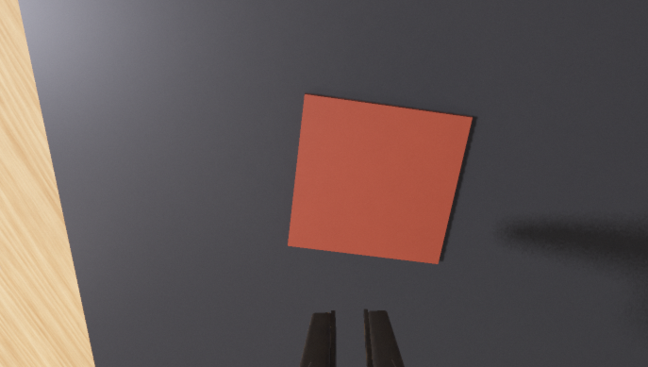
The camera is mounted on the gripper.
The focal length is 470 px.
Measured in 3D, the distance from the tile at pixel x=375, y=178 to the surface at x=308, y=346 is 9.4 cm.
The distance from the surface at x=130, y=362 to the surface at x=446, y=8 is 22.3 cm.
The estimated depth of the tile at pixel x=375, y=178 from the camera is 19.8 cm.
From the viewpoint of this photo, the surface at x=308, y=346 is 11.9 cm away.
